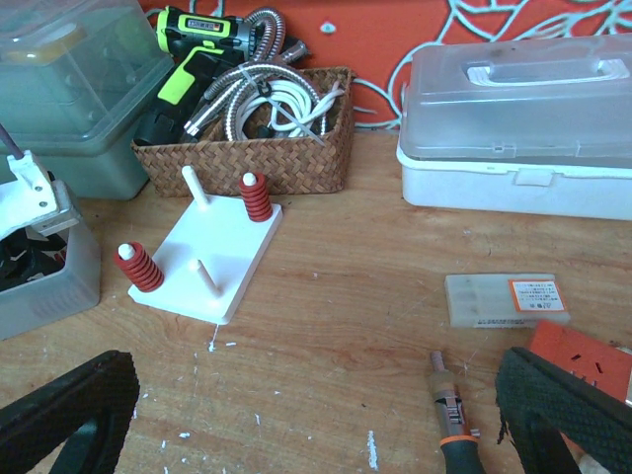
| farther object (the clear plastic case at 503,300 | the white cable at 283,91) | The white cable |
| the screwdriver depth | 0.27 m |
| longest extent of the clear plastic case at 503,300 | 0.10 m |
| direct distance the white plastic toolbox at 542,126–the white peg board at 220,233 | 0.35 m |
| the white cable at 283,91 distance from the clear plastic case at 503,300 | 0.34 m |
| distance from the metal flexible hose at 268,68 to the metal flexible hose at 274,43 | 0.05 m |
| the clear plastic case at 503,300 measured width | 0.05 m |
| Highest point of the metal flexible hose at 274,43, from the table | 0.16 m |
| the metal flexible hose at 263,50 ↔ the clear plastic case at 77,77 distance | 0.21 m |
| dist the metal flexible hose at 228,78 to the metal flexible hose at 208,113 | 0.05 m |
